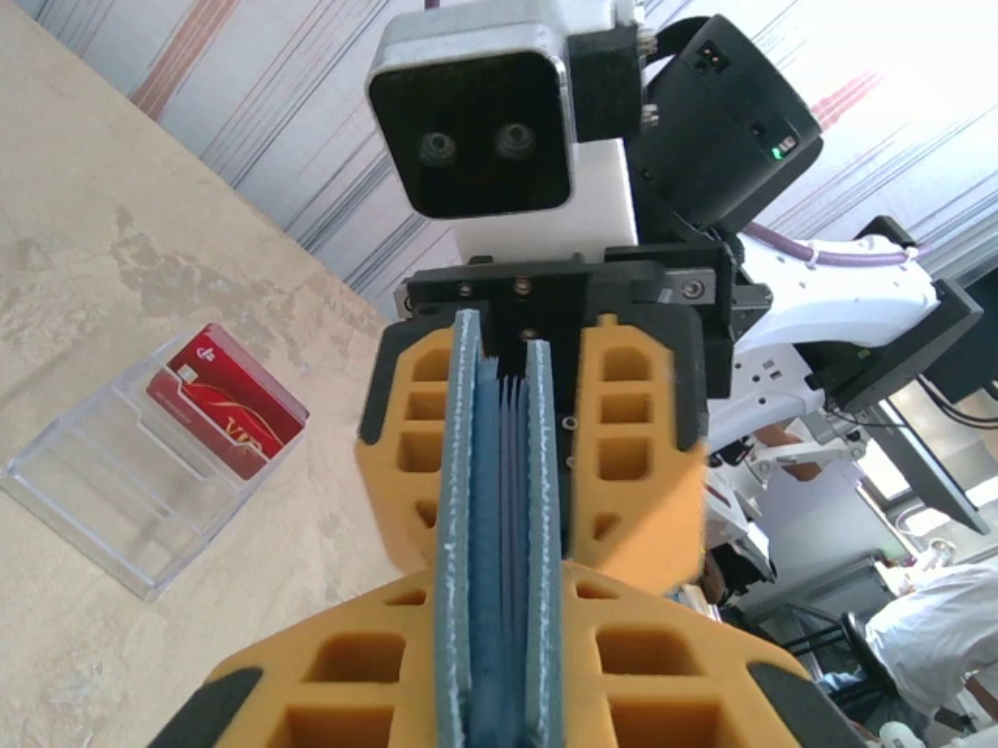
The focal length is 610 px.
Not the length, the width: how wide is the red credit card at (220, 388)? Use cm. 6 centimeters
